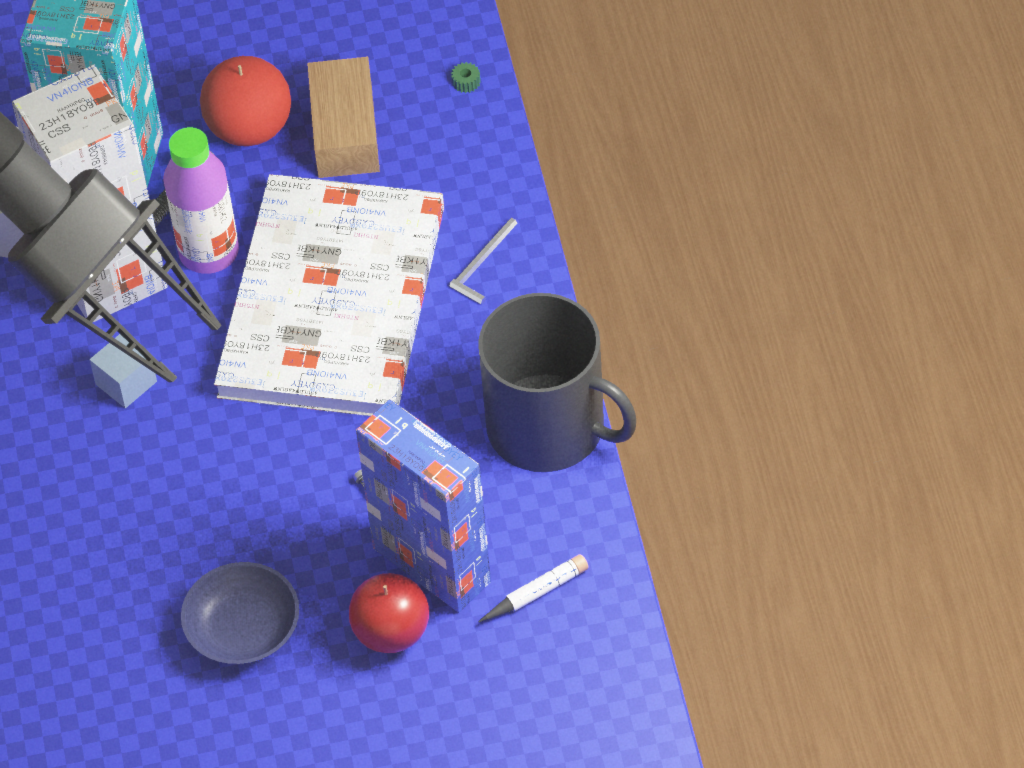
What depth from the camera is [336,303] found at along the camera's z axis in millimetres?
2946

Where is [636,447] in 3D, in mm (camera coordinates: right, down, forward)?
(127, 65, 3806)

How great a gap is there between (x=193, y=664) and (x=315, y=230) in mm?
398

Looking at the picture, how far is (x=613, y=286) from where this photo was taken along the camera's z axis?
3.923 metres

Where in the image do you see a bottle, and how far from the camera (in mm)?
[199,204], 2919 mm

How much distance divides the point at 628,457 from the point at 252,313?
923 millimetres

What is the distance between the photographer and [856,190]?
3.980m

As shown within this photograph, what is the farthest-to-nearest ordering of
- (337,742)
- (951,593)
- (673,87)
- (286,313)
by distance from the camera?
1. (673,87)
2. (951,593)
3. (286,313)
4. (337,742)

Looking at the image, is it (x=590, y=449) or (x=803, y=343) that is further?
(x=803, y=343)

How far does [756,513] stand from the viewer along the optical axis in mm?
3754

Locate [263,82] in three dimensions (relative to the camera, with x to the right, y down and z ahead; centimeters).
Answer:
(-20.2, -24.5, 302.0)

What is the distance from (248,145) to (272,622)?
449 mm

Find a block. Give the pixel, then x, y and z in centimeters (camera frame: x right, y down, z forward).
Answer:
(343, 117), at (-13.7, -21.7, 303.0)

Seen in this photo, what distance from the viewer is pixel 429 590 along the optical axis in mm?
2812

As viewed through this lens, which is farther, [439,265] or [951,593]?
[951,593]

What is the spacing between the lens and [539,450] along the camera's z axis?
2.845 m

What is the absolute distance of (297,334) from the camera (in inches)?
115.40

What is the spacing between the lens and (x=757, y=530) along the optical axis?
374.2cm

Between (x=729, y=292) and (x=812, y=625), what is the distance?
41.5cm
